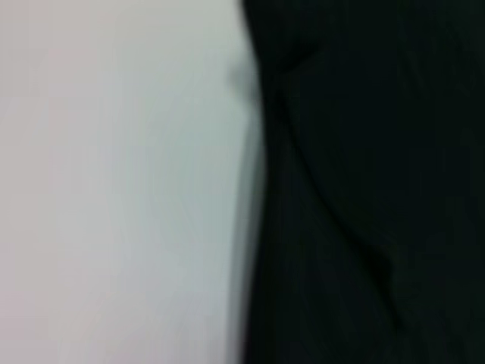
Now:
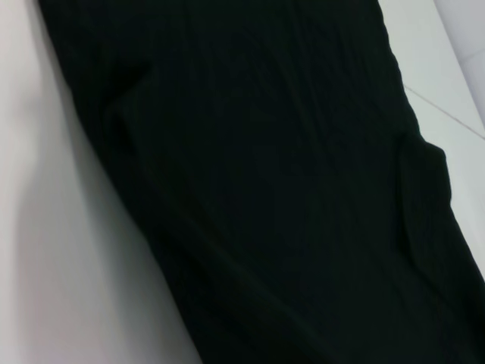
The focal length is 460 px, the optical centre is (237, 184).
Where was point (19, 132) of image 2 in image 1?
[229, 85]
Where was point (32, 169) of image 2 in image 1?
[236, 113]
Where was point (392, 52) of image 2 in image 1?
out of view
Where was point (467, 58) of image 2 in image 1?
out of view
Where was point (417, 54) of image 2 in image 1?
out of view
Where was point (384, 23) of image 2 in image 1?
out of view
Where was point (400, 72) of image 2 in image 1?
out of view
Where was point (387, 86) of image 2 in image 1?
out of view
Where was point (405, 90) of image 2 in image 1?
out of view
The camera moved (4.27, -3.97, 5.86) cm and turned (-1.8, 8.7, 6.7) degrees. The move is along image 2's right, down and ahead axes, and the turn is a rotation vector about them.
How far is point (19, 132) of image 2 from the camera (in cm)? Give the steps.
Match in image 1: (229, 85)
Lens distortion: small
Corrected for the turn = (229, 85) rotated by (1.8, -8.7, -6.7) degrees = (146, 74)
Parallax in x = 146 - 19 = 127 px
Pixels from centre = 146 - 237 = -91 px
Depth = (focal length * move right - pixels from centre * move ahead) / parallax = (460 * 4.27 - (-91) * 5.86) / 127 = (1964.2 - (-533.26)) / 127 = 2497.46 / 127 = 19.7 cm
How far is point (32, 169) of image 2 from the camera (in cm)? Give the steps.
Match in image 1: (236, 113)
Lens distortion: small
Corrected for the turn = (236, 113) rotated by (1.8, -8.7, -6.7) degrees = (156, 102)
Parallax in x = 156 - 32 = 124 px
Pixels from centre = 156 - 237 = -81 px
Depth = (focal length * move right - pixels from centre * move ahead) / parallax = (460 * 4.27 - (-81) * 5.86) / 124 = (1964.2 - (-474.66)) / 124 = 2438.86 / 124 = 19.7 cm
